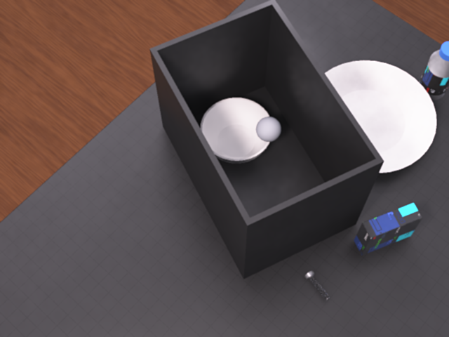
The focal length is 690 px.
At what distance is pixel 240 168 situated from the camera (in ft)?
3.700

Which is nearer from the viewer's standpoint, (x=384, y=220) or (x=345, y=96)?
(x=384, y=220)

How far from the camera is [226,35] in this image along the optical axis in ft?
3.334

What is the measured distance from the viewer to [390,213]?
1012mm

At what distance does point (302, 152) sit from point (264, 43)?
0.629 feet

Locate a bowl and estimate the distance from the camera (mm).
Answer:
[234, 130], 1155 mm

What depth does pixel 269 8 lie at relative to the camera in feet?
3.315

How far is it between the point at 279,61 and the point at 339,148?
0.589 ft

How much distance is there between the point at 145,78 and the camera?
7.188 ft

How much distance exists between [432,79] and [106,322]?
65.4cm

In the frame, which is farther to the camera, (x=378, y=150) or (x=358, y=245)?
(x=378, y=150)

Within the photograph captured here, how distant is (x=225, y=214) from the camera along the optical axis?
959 millimetres

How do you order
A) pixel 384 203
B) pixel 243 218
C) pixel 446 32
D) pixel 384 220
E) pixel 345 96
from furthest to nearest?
pixel 446 32 > pixel 345 96 > pixel 384 203 > pixel 384 220 > pixel 243 218

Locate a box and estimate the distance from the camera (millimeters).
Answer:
[387, 228], 1002 millimeters

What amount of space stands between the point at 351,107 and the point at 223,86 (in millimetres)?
225

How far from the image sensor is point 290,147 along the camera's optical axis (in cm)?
114.4

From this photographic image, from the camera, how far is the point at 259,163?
3.711 ft

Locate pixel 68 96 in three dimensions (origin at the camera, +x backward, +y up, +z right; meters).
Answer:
(-2.161, 0.227, -0.492)

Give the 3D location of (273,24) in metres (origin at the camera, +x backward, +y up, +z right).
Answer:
(-1.031, 0.217, 0.074)
